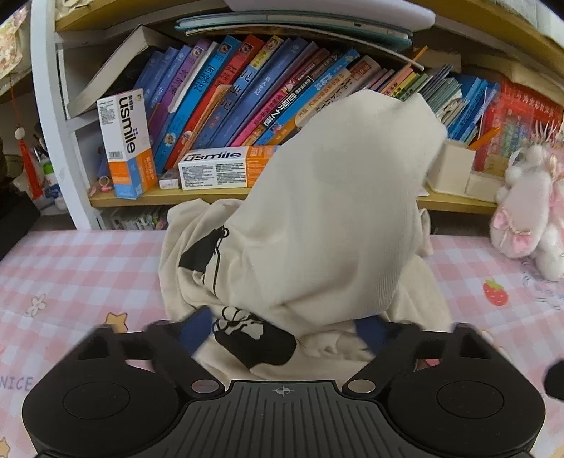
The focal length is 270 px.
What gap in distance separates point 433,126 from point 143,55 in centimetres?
38.2

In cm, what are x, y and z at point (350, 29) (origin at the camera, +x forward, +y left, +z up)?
(22.8, -7.4, 22.0)

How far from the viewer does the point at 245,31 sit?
26.7 cm

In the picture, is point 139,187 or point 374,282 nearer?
point 374,282

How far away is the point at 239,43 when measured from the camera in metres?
0.28

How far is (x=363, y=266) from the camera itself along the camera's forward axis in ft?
0.30

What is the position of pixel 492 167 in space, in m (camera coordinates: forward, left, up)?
(0.319, -0.330, 0.103)

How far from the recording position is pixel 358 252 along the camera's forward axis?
0.296 ft

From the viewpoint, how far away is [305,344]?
0.500ft

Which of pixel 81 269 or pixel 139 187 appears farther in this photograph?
pixel 139 187

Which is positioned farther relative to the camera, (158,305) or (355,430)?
(158,305)

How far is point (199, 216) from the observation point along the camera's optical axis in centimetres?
27.5

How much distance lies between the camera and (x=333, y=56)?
28.4 centimetres

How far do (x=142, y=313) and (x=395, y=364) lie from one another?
230mm

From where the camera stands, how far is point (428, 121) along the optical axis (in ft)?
0.26

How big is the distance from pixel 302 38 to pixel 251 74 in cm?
8.3

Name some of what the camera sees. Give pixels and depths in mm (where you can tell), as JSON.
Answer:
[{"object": "pink checked mat", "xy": [80, 269], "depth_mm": 269}, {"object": "cream garment", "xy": [319, 226], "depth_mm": 100}, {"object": "bookshelf", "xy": [243, 193]}]

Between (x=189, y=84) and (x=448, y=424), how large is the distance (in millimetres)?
397
